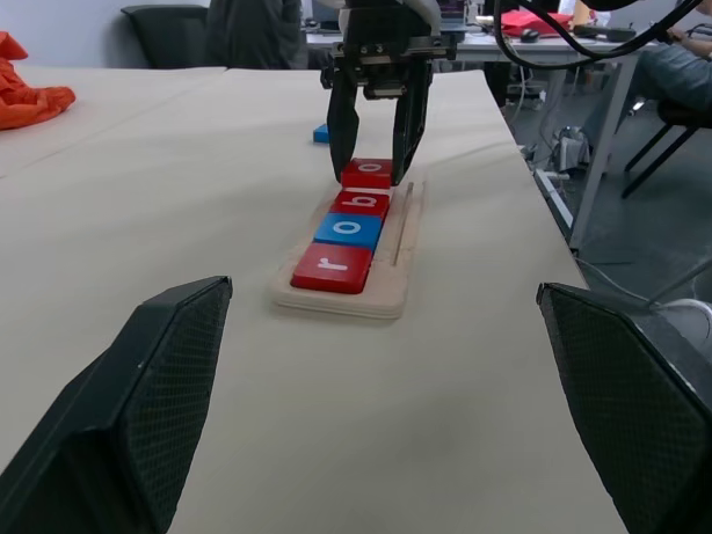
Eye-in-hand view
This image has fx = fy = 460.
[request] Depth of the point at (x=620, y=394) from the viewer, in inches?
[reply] Roughly 2.8 inches.
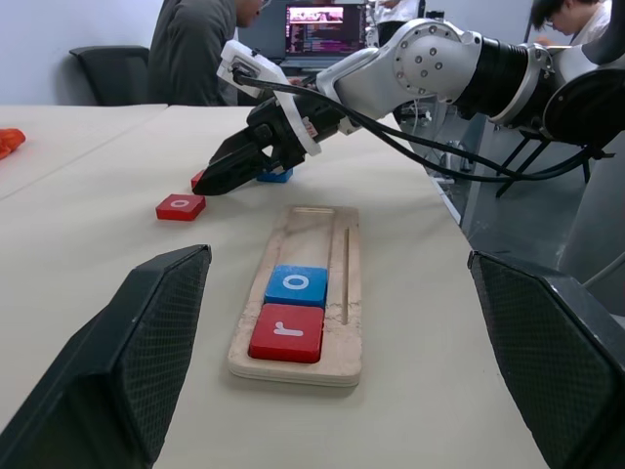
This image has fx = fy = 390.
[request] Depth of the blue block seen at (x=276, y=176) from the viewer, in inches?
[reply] Roughly 13.9 inches.
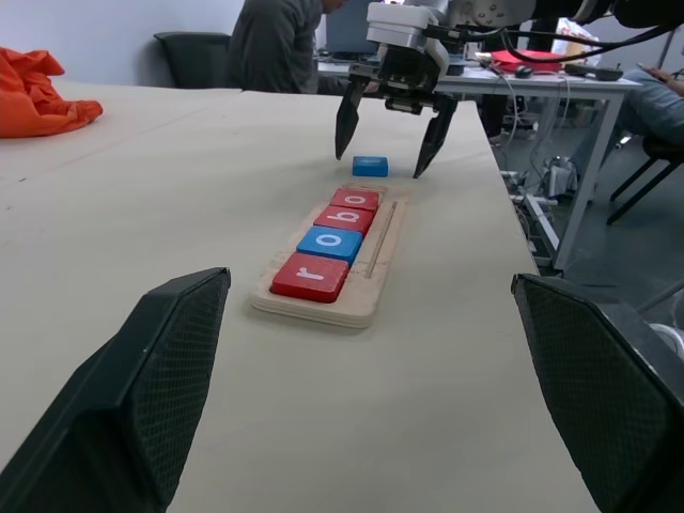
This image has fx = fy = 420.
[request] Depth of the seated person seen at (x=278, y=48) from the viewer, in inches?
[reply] Roughly 38.8 inches.
